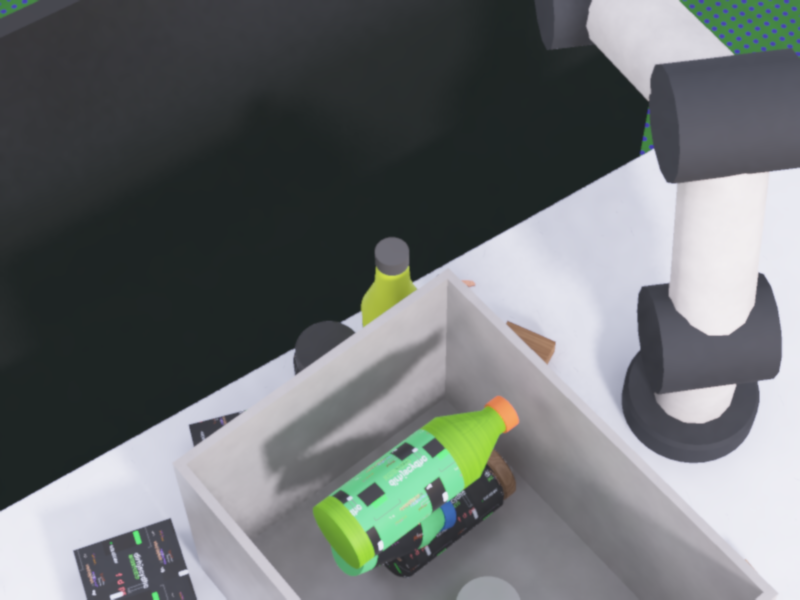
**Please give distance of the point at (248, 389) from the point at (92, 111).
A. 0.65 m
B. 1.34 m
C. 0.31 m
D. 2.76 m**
C

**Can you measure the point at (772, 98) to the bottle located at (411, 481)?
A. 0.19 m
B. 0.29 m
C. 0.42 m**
C

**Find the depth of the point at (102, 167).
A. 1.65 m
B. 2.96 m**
A

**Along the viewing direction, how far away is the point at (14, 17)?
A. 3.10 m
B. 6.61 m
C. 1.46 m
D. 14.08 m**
C

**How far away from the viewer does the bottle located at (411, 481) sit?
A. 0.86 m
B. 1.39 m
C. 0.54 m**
B

